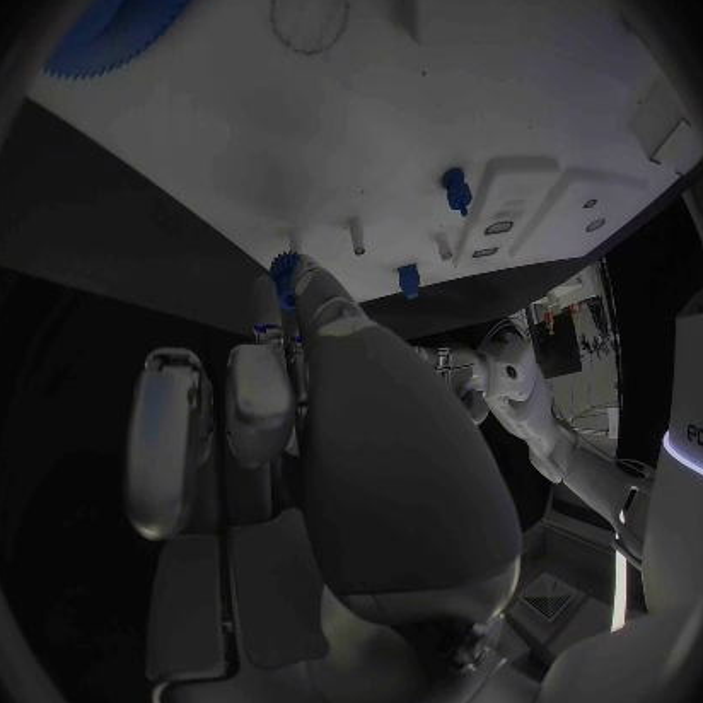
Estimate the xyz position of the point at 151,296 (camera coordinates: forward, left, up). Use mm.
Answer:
(153, 176, 41)

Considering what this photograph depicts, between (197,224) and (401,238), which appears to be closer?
(197,224)

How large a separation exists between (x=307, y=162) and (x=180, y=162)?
0.058 meters

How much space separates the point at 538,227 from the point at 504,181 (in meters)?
0.082

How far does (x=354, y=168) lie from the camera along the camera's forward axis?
10.0cm

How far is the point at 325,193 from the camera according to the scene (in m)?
0.113

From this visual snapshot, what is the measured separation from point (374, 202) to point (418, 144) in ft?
0.135

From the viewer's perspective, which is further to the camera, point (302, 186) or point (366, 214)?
point (366, 214)

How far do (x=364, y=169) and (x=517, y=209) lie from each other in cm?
11.5

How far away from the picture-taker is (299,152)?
0.086 meters

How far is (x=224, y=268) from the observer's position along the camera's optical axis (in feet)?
0.515

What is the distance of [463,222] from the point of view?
15.2 centimetres

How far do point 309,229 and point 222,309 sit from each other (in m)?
0.145

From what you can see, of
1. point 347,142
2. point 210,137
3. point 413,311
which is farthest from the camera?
point 413,311

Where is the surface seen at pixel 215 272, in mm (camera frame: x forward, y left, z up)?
(158, 106, 51)

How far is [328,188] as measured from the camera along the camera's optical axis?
110 mm

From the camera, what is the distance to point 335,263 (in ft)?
0.601

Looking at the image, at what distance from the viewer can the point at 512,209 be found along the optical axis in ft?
0.419

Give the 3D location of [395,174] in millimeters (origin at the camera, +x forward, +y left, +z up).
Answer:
(108, -24, 76)

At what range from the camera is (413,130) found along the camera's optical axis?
83 mm

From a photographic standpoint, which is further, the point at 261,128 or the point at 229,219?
the point at 229,219

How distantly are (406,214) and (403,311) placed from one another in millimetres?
229

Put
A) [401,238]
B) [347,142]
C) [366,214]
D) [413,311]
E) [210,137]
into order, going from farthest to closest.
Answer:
[413,311], [401,238], [366,214], [347,142], [210,137]
